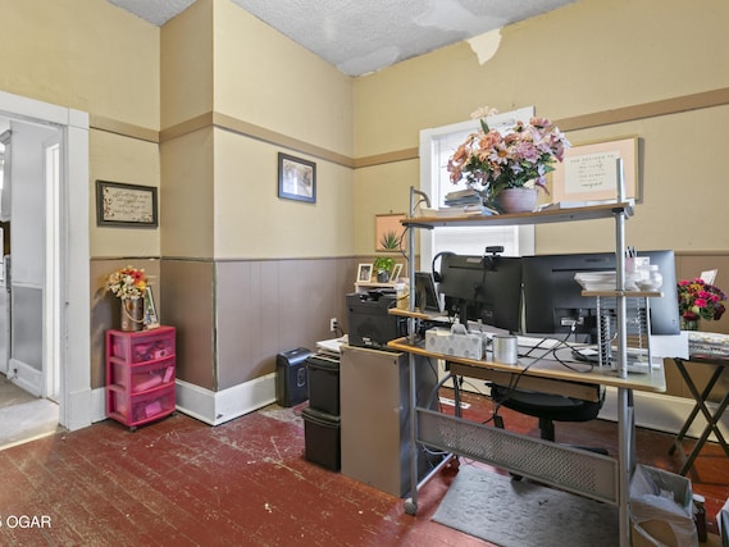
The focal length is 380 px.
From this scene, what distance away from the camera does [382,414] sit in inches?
82.7

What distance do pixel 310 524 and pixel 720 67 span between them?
3760 millimetres

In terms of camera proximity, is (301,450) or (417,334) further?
(301,450)

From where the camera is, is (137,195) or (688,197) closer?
(688,197)

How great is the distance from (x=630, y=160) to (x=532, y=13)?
1.49 meters

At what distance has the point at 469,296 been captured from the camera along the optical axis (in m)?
1.99

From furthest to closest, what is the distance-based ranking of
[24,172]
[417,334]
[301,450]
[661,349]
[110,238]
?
[24,172]
[110,238]
[301,450]
[417,334]
[661,349]

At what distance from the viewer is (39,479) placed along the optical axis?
86.9 inches

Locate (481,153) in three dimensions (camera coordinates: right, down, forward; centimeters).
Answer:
(54, -56, 176)

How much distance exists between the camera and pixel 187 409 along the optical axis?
314 cm

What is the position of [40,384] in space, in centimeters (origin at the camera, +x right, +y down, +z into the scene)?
(-300, 103, 353)

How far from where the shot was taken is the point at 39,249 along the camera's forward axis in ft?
11.5

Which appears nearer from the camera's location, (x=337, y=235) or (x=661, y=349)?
(x=661, y=349)

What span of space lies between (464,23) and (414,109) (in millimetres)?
836

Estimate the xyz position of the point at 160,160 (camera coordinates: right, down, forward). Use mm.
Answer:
(-1782, -987, 3329)

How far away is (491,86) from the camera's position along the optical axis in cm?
342

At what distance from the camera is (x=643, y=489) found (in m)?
1.69

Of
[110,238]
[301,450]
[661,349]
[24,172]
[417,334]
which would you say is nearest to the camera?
[661,349]

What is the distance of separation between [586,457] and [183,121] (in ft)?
11.5

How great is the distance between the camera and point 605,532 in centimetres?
177

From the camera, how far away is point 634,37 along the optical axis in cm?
280

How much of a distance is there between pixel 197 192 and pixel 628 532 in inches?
128

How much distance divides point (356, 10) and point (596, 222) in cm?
259
